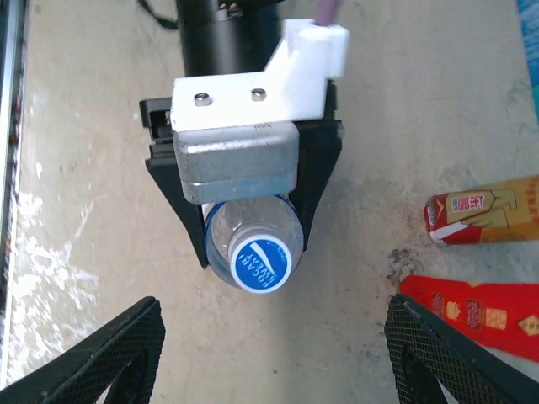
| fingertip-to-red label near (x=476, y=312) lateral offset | Right by 18.4 centimetres |
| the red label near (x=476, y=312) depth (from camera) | 29.6 centimetres |
